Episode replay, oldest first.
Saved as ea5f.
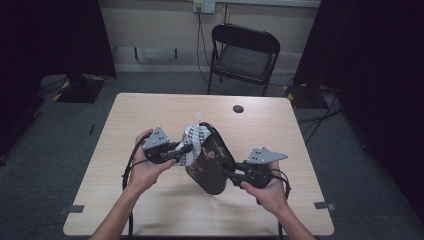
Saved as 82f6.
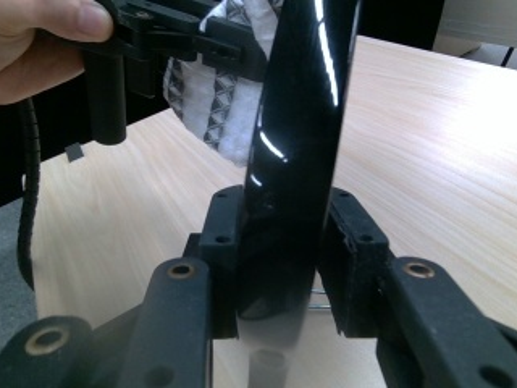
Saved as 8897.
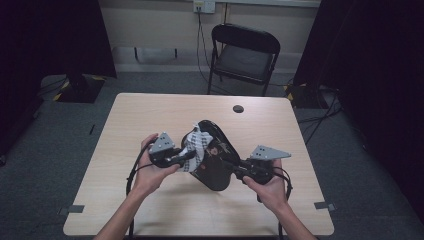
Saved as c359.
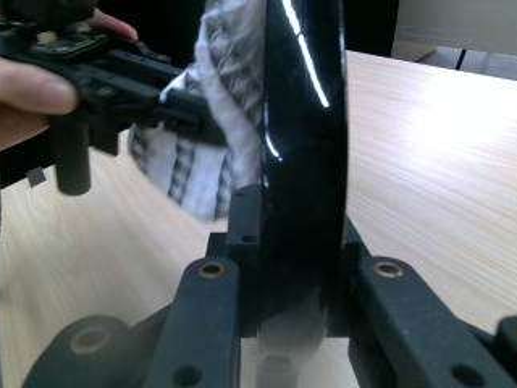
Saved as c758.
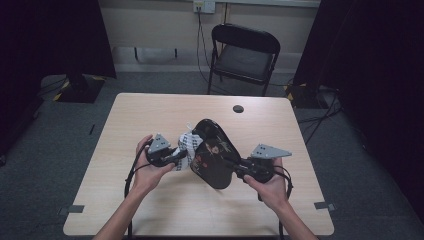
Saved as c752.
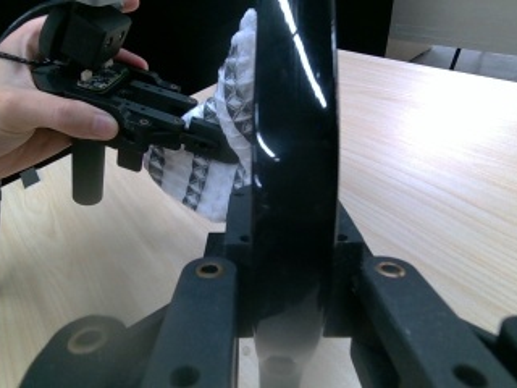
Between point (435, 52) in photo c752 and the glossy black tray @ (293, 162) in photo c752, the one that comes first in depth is the glossy black tray @ (293, 162) in photo c752.
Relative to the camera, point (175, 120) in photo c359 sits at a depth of 18.3 centimetres.
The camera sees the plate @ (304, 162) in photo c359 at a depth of 6.4 centimetres.
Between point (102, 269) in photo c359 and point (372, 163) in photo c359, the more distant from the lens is point (372, 163) in photo c359.
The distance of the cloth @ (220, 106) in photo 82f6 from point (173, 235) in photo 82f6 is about 17.3 centimetres.
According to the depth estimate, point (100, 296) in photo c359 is 29.2 centimetres from the camera.
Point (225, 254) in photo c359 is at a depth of 8.5 centimetres.
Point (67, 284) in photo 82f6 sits 30.2 centimetres from the camera.
